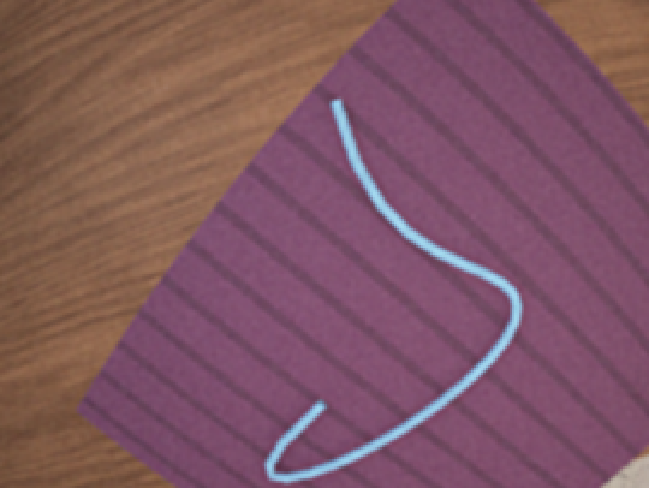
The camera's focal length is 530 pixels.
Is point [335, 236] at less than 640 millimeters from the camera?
Yes.

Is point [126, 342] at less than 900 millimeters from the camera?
Yes.

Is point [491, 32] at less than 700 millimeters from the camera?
Yes.

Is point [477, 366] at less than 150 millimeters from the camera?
No.

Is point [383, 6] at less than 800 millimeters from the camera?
Yes.

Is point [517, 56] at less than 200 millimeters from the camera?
No.

